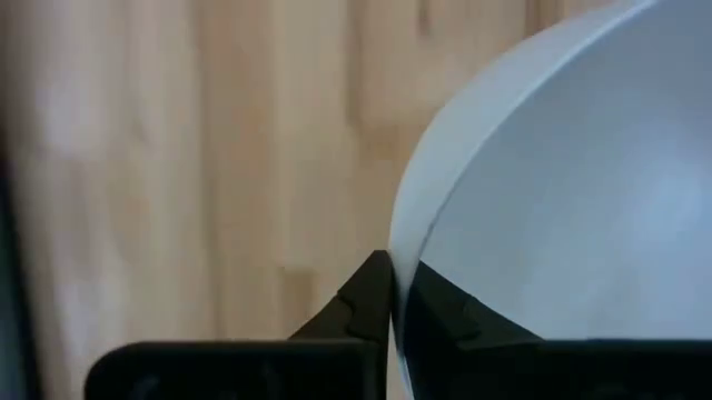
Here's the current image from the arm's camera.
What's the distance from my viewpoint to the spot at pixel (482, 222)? ~0.118m.
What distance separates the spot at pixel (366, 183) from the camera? ~0.229m.
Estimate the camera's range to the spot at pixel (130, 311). ~0.254m.
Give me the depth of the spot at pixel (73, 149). ~0.232m.
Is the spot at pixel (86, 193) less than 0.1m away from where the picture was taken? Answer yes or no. No.
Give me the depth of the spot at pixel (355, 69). ~0.215m.
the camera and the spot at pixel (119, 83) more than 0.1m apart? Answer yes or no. Yes.
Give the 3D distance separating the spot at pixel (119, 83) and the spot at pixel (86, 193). ~0.077m.
